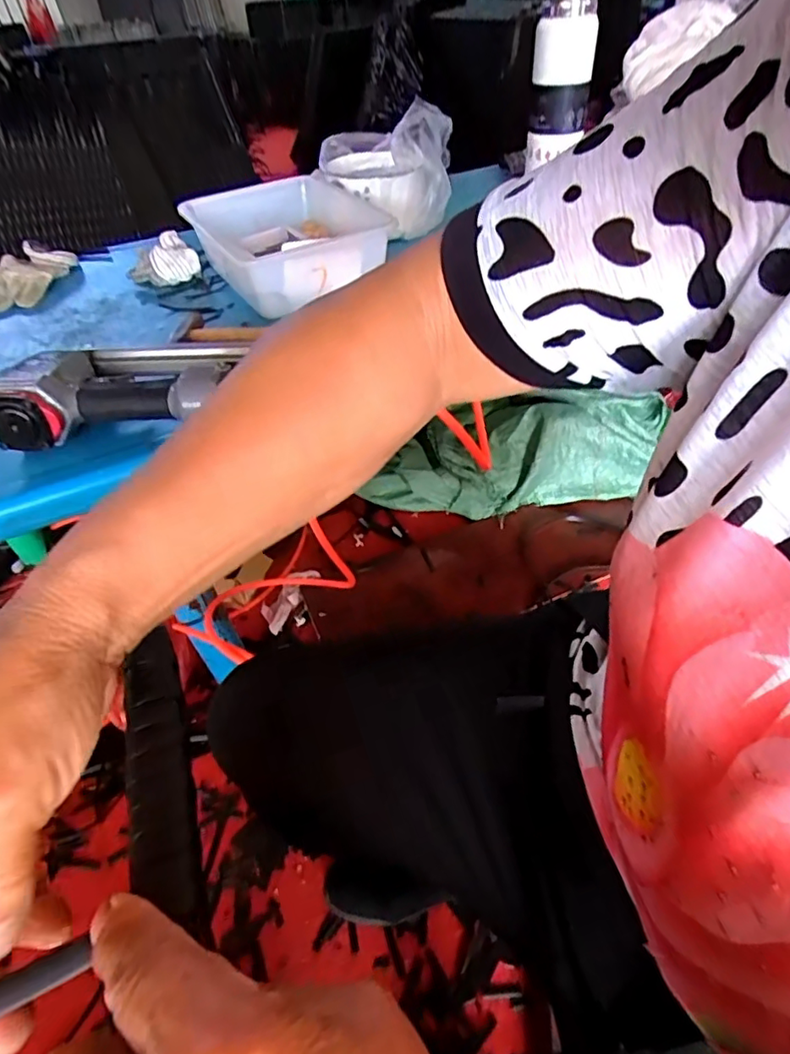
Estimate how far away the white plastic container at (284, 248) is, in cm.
75.0
